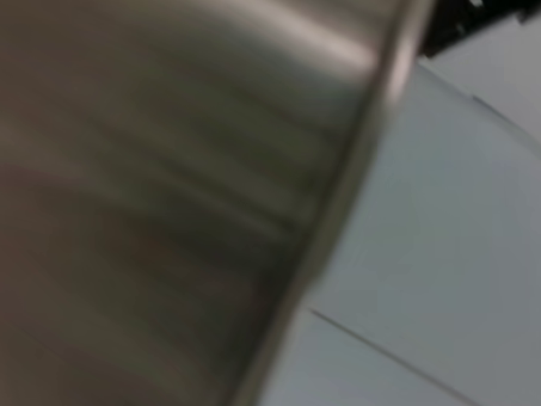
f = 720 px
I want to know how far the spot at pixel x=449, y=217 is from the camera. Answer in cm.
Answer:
73.7 centimetres
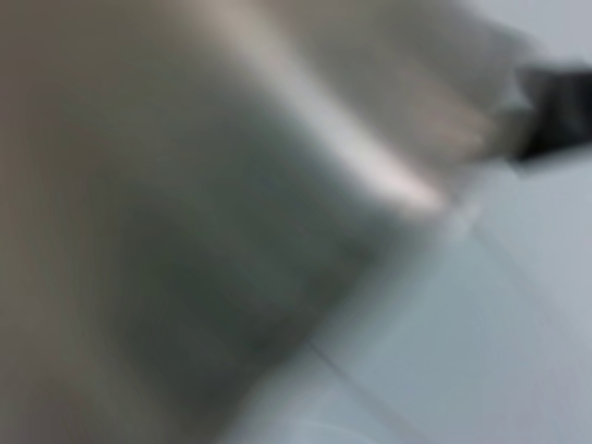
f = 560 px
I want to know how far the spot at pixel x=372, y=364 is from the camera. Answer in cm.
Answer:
50.7 centimetres
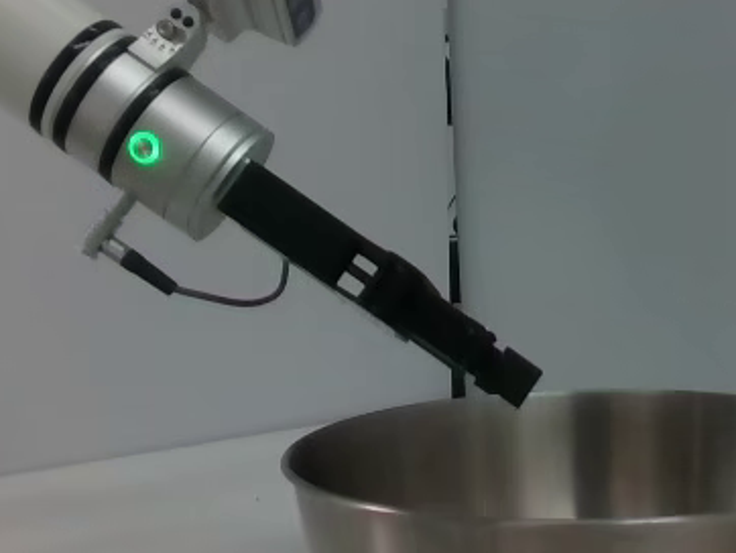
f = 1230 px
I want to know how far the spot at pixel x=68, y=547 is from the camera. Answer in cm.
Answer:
68.3 centimetres
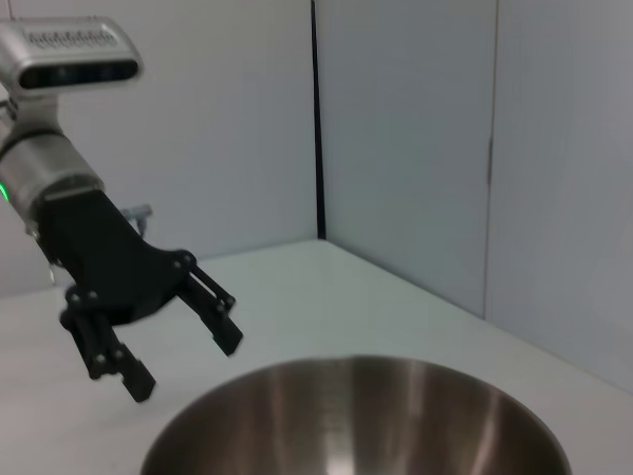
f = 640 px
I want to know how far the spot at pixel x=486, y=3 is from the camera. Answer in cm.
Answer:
64.3 centimetres
